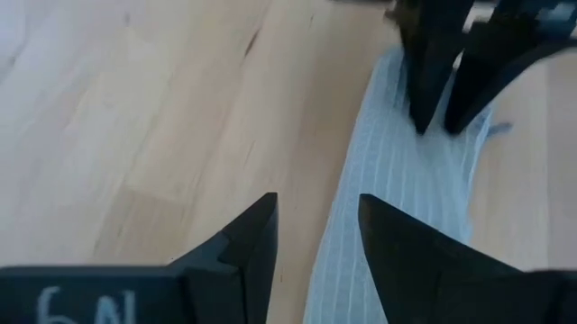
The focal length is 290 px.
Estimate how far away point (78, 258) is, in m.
0.161
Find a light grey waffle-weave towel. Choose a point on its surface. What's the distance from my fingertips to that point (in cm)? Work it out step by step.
Where the fingertips would meet: pixel (315, 211), depth ≈ 10.9 cm
Light grey waffle-weave towel: pixel (409, 167), depth ≈ 19.8 cm
Forward = object depth - fingertip depth = 19.8 - 10.9 = 8.9 cm
Right of the fingertips ≈ 7.2 cm
Down from the fingertips ≈ -1.4 cm
Total distance = √(forward² + right² + down²) = √(8.9² + 7.2² + (-1.4)²) = 11.5 cm
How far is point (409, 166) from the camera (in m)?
0.198
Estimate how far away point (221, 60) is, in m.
0.206
